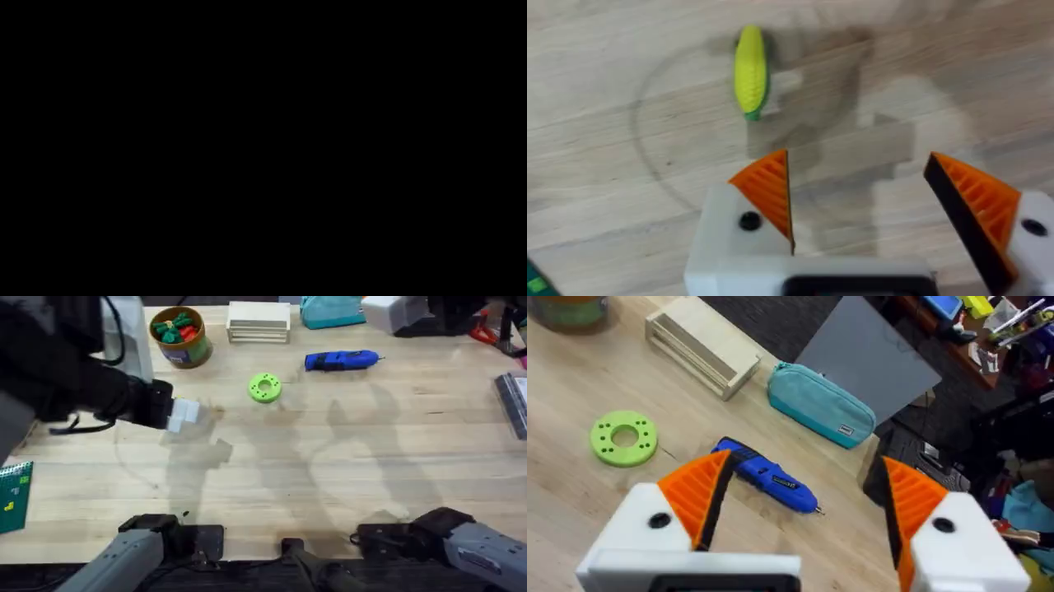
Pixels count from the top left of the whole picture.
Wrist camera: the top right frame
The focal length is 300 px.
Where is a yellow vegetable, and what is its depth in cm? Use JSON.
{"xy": [750, 69], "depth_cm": 28.6}
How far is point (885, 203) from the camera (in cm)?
35.6
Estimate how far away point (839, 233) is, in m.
0.365
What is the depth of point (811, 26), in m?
0.307
